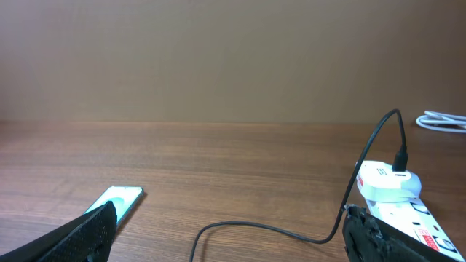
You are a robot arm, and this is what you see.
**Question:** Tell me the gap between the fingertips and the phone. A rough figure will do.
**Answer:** Around 0.35 m, I'd say.

